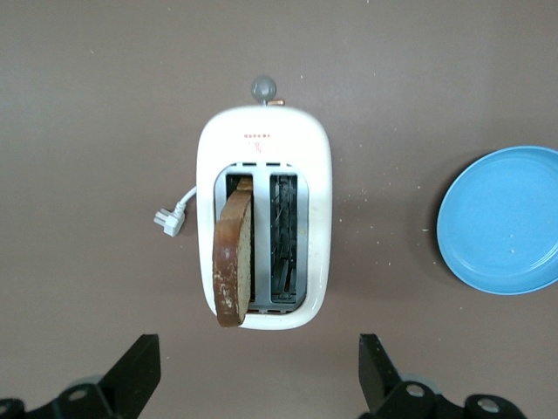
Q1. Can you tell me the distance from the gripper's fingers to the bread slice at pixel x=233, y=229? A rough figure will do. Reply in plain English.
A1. Straight-line range from the fingertips to the bread slice at pixel x=233, y=229: 4 inches.

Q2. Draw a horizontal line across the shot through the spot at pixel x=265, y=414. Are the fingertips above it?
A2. Yes.

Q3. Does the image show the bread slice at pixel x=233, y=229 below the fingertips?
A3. No.

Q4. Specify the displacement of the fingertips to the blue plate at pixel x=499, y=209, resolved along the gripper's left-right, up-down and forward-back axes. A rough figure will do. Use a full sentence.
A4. To bring the fingertips to the blue plate at pixel x=499, y=209, the gripper must move 12 inches right, 2 inches up and 12 inches forward.

